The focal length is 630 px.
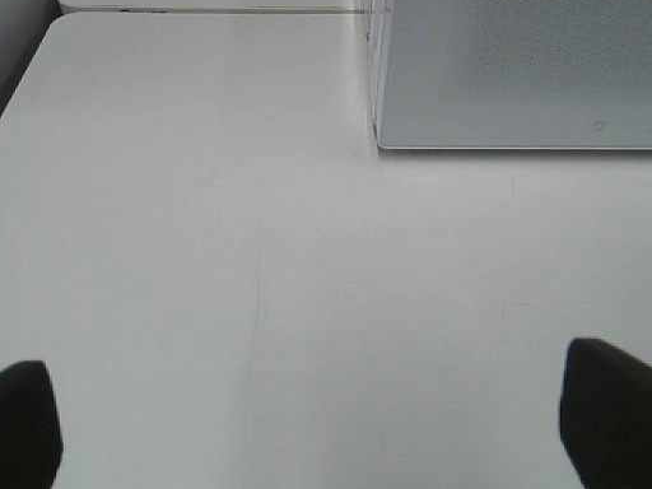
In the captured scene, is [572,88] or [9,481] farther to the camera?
[572,88]

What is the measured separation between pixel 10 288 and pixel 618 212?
0.462 metres

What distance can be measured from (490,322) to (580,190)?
0.511 feet

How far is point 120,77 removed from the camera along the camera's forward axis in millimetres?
627

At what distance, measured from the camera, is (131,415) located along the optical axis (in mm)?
391

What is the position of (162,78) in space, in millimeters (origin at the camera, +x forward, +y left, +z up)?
(625, 163, 166)

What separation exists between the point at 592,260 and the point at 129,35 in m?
0.517

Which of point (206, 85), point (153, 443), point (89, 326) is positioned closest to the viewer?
point (153, 443)

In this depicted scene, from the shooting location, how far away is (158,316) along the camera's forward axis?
439 millimetres

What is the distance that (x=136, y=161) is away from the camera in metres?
0.546

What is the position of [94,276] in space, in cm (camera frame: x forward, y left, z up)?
(46.3, 17.1, -2.4)

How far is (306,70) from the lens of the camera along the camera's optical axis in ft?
2.069

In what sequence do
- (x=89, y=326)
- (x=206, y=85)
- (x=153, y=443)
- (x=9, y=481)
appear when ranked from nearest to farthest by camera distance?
(x=9, y=481)
(x=153, y=443)
(x=89, y=326)
(x=206, y=85)

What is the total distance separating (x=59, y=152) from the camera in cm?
55.4

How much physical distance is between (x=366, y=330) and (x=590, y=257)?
17.8 centimetres

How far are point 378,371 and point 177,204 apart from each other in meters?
0.219

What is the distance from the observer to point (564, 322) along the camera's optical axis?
433mm

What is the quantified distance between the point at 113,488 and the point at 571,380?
1.036ft

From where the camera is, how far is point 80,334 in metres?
0.430

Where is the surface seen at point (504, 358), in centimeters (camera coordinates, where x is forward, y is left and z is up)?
(41.6, -11.7, -7.5)

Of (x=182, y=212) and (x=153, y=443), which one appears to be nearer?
(x=153, y=443)

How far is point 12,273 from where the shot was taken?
46.5 centimetres

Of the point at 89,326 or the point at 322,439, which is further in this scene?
the point at 89,326
